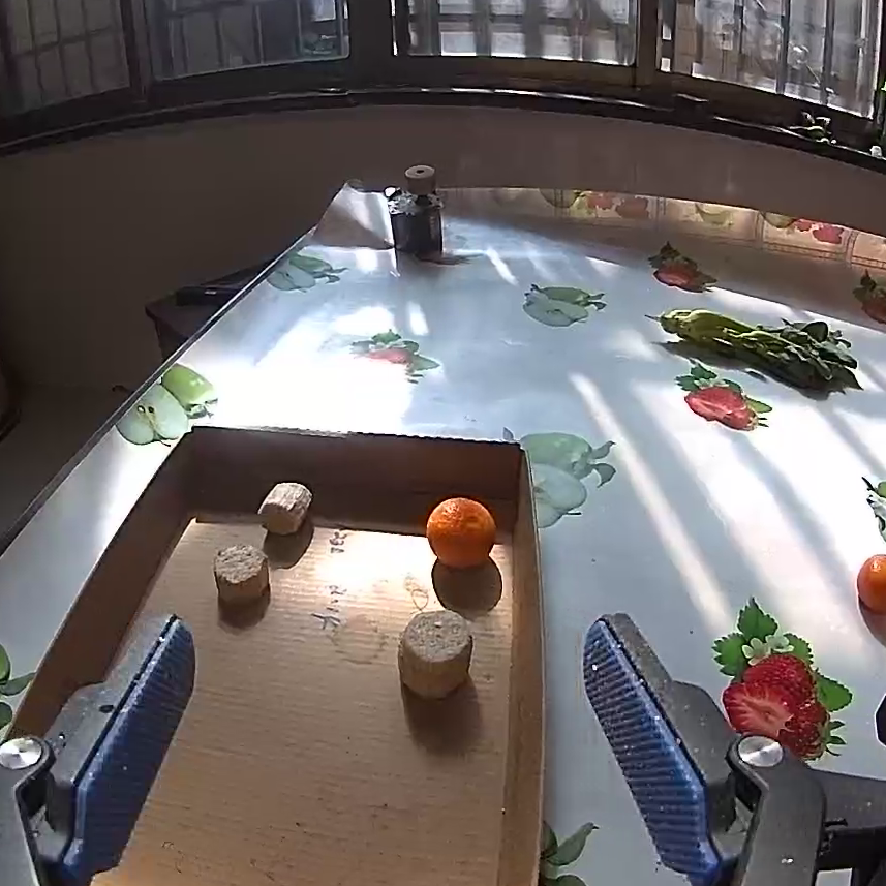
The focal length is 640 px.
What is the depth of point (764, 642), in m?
0.27
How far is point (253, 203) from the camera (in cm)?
140.4
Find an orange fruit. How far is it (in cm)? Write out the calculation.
Location: (458, 526)
Edge pixels: (461, 497), (461, 567)
Apparent size = 567 - 497 = 70 px
Real size ~ 3.5 cm
Depth = focal length * real size / apparent size = 640 * 3.5 / 70 = 32.0 cm
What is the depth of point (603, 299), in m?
0.59
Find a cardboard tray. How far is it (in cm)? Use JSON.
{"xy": [327, 876], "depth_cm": 20.1}
